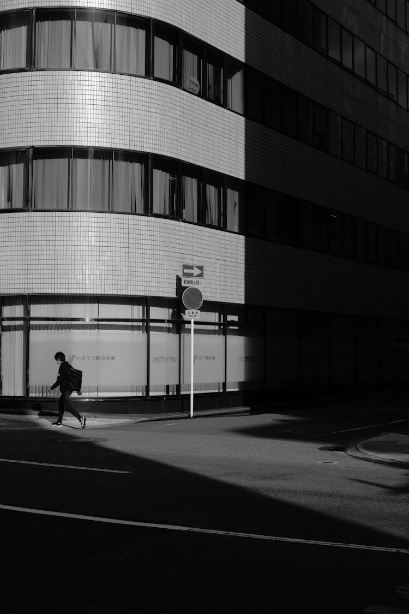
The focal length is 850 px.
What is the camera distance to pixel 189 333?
2514 cm

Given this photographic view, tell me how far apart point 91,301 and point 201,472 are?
472 inches

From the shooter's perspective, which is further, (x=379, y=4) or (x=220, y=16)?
(x=379, y=4)

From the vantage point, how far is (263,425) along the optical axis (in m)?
20.3

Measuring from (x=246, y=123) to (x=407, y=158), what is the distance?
14.3 metres

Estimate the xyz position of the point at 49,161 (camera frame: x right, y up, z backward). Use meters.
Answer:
(-4.20, 3.94, -23.19)

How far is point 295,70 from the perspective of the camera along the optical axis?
3083 cm

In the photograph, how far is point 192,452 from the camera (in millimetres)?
14344

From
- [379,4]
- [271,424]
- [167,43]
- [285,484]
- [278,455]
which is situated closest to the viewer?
[285,484]

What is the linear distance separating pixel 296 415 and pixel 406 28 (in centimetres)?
2450

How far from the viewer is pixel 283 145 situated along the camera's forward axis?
2991 centimetres

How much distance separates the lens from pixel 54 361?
22766mm

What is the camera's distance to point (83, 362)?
22.8 m

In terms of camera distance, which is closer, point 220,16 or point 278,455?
point 278,455

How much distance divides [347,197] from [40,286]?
15.6 metres

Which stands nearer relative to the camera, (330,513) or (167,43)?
(330,513)

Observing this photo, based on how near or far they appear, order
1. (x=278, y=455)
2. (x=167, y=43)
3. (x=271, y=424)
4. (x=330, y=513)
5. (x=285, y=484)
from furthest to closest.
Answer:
1. (x=167, y=43)
2. (x=271, y=424)
3. (x=278, y=455)
4. (x=285, y=484)
5. (x=330, y=513)

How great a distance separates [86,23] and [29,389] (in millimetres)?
10080

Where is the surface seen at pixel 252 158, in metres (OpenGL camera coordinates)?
(1.59, 4.90, -28.17)

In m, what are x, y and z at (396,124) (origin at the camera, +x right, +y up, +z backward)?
(8.69, 8.26, -38.72)

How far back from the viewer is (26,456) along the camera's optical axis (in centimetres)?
1335

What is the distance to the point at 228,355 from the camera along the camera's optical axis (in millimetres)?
26750

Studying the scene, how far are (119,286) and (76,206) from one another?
7.99 ft
